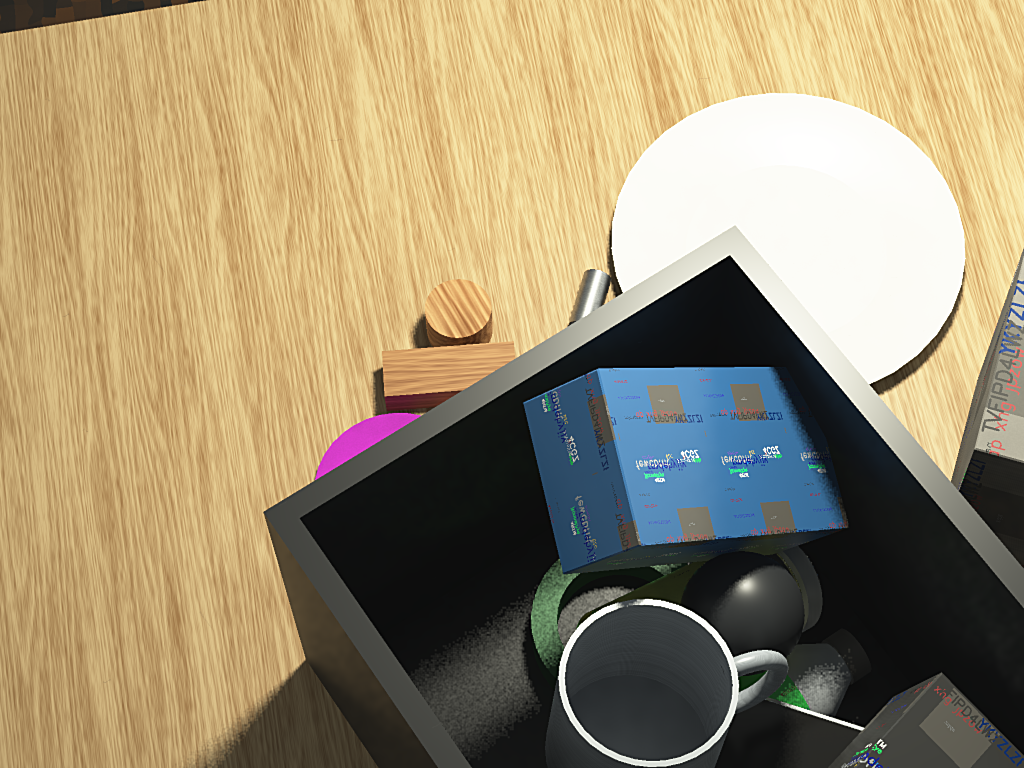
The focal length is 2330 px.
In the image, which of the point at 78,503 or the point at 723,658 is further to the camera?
the point at 78,503

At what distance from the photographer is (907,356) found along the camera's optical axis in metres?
1.453

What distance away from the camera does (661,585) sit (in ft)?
4.231

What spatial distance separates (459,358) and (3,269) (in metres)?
0.310

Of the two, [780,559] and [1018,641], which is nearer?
[1018,641]

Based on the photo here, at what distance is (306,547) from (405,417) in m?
0.282

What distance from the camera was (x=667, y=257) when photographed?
4.914ft

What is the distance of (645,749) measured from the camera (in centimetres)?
122.6

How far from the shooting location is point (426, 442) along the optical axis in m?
1.211

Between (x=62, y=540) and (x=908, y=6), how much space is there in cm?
67.3

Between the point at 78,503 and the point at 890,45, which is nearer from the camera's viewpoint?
the point at 78,503

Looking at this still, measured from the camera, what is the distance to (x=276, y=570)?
4.642 feet

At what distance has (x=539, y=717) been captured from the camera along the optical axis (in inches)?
53.79

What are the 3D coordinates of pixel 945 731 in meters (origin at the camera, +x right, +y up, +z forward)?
(0.221, -0.177, 1.187)

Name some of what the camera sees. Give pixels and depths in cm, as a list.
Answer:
- ball (747, 603): 121.5 cm
- box (681, 466): 118.8 cm

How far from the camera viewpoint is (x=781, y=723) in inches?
50.76

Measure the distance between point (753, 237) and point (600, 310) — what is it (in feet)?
0.965

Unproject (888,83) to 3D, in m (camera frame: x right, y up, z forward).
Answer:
(0.253, 0.202, 1.565)
